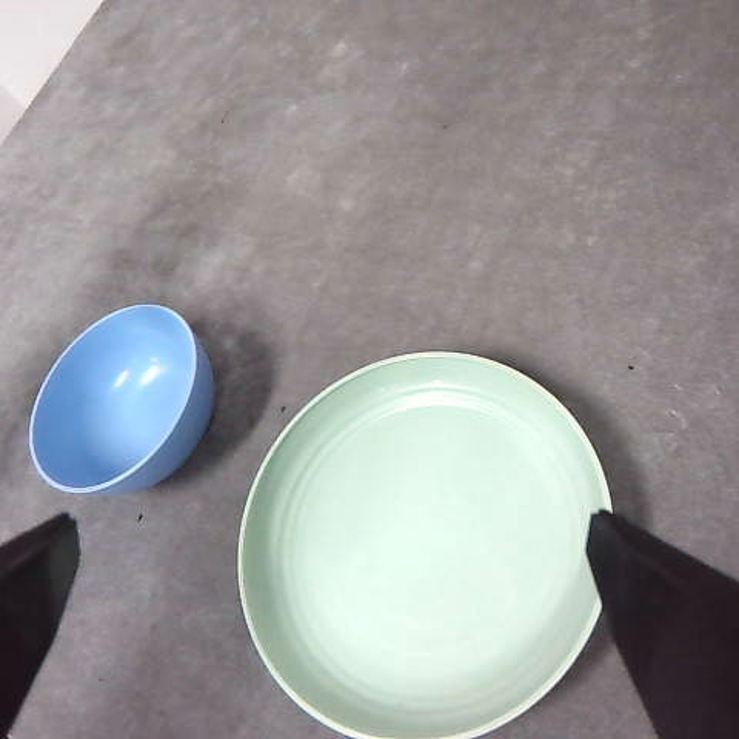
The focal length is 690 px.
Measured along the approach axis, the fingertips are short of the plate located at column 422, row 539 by 0.210 metres.
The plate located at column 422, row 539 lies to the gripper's right.
